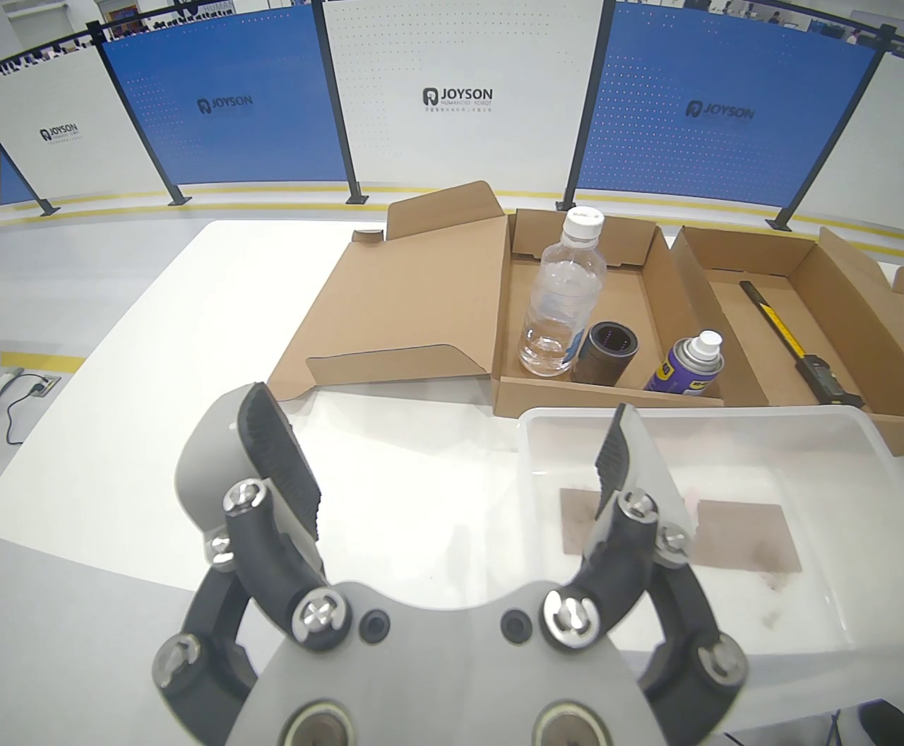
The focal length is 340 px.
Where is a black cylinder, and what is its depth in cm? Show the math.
Location: (610, 345)
Endpoints: (582, 345), (625, 366)
Apparent size = √((625 - 582)² + (366 - 345)²) = 48 px
True size ≈ 4.7 cm
Distance from the camera = focal length × true size / apparent size = 340 × 4.7 / 48 = 33.3 cm
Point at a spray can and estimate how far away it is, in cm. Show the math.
Location: (695, 361)
Endpoints: (669, 392), (717, 333)
Apparent size = √((717 - 669)² + (392 - 333)²) = 76 px
True size ≈ 6.4 cm
Distance from the camera = focal length × true size / apparent size = 340 × 6.4 / 76 = 28.6 cm
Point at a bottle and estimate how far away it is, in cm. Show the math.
Location: (573, 268)
Endpoints: (534, 283), (596, 300)
Apparent size = √((596 - 534)² + (300 - 283)²) = 64 px
True size ≈ 5.9 cm
Distance from the camera = focal length × true size / apparent size = 340 × 5.9 / 64 = 31.3 cm
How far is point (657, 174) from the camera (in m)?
2.063
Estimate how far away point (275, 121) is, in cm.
210.6
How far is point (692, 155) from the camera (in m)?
1.937
